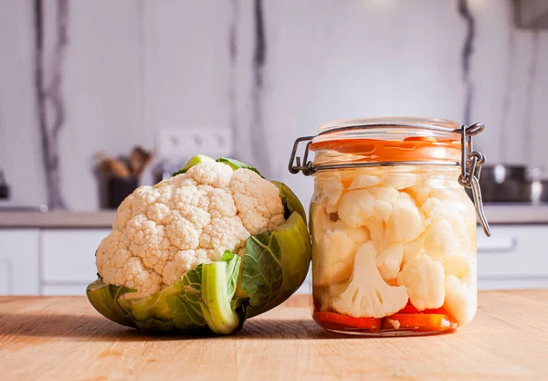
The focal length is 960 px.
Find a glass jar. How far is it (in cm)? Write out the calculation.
Position in the image: (394, 224)
Endpoints: (390, 118), (395, 333)
Apparent span = √((395 − 390)² + (333 − 118)²) = 215 px
Physical span ≈ 14.0 cm
Depth = focal length × physical span / apparent span = 960 × 14.0 / 215 = 62.5 cm
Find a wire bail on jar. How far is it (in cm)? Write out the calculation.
Position in the image: (464, 178)
Endpoints: (292, 154), (480, 171)
Apparent span = √((480 − 292)² + (171 − 154)²) = 189 px
Physical span ≈ 12.6 cm
Depth = focal length × physical span / apparent span = 960 × 12.6 / 189 = 64.0 cm
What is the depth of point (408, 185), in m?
0.622
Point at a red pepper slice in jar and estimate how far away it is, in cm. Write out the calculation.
Position in the image: (419, 322)
Endpoints: (384, 322), (458, 324)
Apparent span = √((458 − 384)² + (324 − 322)²) = 74 px
Physical span ≈ 4.8 cm
Depth = focal length × physical span / apparent span = 960 × 4.8 / 74 = 62.3 cm
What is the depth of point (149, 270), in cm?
63.7
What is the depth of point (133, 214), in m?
0.661
